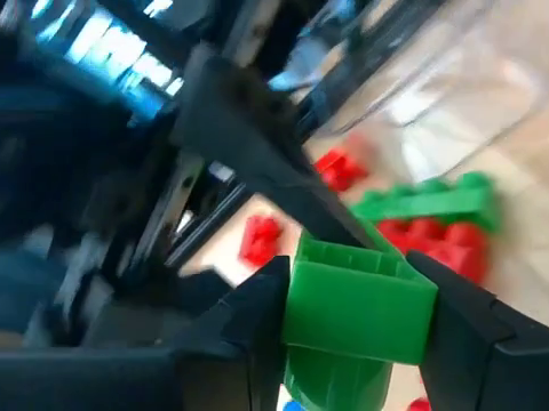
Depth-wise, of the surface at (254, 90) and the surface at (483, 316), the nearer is the surface at (483, 316).
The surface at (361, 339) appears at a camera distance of 0.077 m.
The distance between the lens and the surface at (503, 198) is 0.256 m.
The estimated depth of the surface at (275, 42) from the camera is 0.148 m.
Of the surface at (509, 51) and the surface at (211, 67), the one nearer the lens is the surface at (211, 67).
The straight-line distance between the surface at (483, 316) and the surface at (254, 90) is 0.094 m.
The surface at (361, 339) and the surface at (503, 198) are 0.236 m apart.
